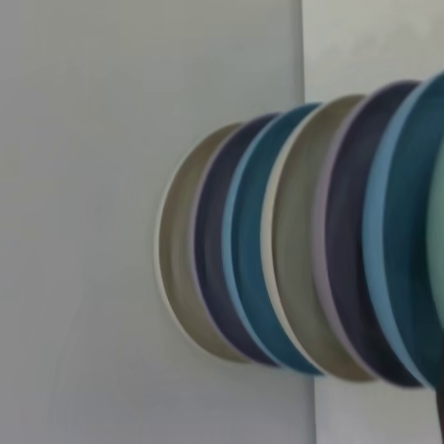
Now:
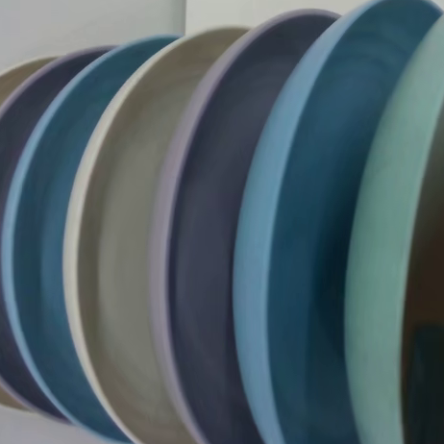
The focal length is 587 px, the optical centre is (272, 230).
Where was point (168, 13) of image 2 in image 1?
[293, 84]
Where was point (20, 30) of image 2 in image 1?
[203, 113]
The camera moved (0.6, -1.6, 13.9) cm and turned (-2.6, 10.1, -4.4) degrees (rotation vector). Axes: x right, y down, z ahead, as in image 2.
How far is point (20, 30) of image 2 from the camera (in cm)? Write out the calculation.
Match in image 1: (203, 113)
Lens distortion: small
Without the rotation = (203, 113) rotated by (2.6, -10.1, 4.4) degrees = (104, 71)
Shift in x = 104 − 20 = 84 px
Pixels from centre = 104 − 272 = -168 px
Depth = (focal length × move right − pixels from centre × move ahead) / shift = (587 × 0.6 − (-168) × 13.9) / 84 = (352.2 − (-2335.2)) / 84 = 2687.4 / 84 = 32.0 cm
